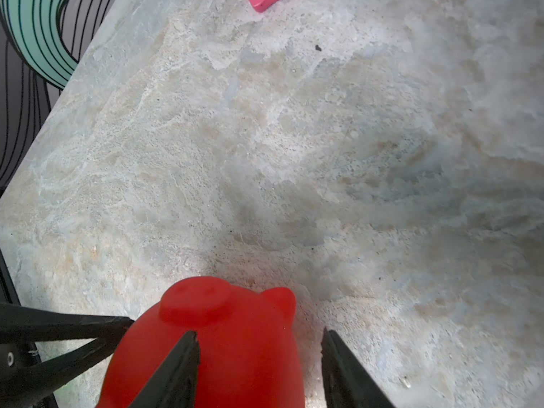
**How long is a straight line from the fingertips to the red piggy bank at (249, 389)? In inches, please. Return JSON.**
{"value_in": 0.6}

